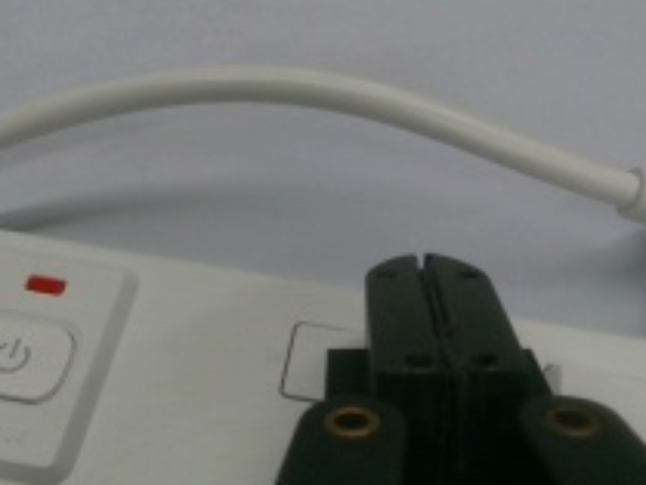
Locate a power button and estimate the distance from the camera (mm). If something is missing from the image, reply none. <13, 359>, 110 millimetres
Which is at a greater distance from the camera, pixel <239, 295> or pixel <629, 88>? pixel <629, 88>
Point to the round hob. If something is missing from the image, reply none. none
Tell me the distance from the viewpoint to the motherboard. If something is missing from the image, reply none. none
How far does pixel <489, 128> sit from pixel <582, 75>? approximately 80 millimetres
